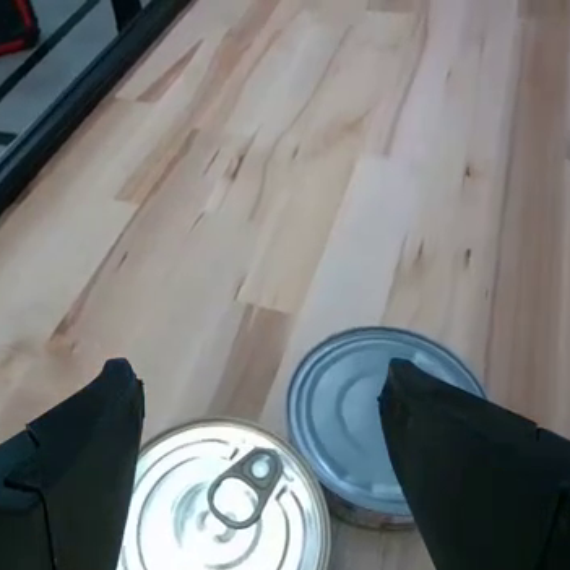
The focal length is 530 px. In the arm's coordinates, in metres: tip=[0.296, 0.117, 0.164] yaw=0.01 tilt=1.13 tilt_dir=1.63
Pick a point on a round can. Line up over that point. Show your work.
Round can: pixel (226, 513)
Going straight down, the gripper lands at: (278, 562)
Offset right in the image ≈ -0.019 m
Offset up in the image ≈ 0.018 m
Image right, in the arm's axes = (cos(yaw), sin(yaw)) = (cos(0.01), sin(0.01)) = (1.000, 0.010)
Image up, in the arm's axes = (-sin(yaw), cos(yaw)) = (-0.010, 1.000)
Move = offset right * image right + offset up * image up = -0.019 * (1.000, 0.010) + 0.018 * (-0.010, 1.000) = (-0.019, 0.018) m
Goal = tip + move = (0.296, 0.117) + (-0.019, 0.018) = (0.277, 0.135) m
Length of the move = sqrt((-0.019)^2 + 0.018^2) = 0.026 m
Lined up already (within 0.02 m)? 0.026 >= 0.02, so no
